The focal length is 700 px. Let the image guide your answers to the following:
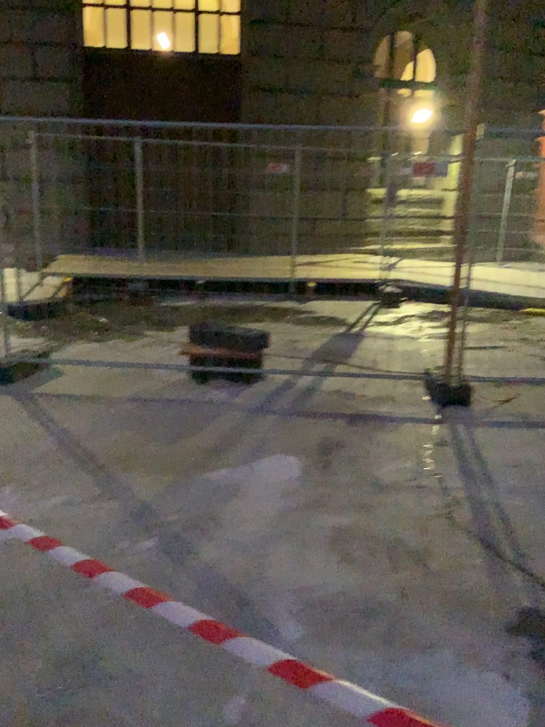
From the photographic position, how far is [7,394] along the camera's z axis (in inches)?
193

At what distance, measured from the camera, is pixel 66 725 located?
199 centimetres

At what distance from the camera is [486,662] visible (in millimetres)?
2321

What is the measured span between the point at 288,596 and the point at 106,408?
8.16 feet

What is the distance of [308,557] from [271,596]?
1.15ft

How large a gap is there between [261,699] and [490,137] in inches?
159

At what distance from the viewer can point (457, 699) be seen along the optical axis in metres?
2.14

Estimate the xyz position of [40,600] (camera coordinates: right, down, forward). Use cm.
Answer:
(-86, 87, 260)

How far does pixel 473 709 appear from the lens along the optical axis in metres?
2.10

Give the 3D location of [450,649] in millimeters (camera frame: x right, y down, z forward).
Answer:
(603, 971, 2382)

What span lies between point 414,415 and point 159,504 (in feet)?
6.94

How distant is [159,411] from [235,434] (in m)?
0.66

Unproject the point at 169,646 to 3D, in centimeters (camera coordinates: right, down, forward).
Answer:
(-35, 96, 239)

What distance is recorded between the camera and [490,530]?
3.25 metres

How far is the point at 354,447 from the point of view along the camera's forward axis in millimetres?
4247

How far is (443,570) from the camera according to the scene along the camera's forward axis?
9.50 feet

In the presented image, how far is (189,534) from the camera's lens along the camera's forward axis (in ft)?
10.3

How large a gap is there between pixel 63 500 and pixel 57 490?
13cm
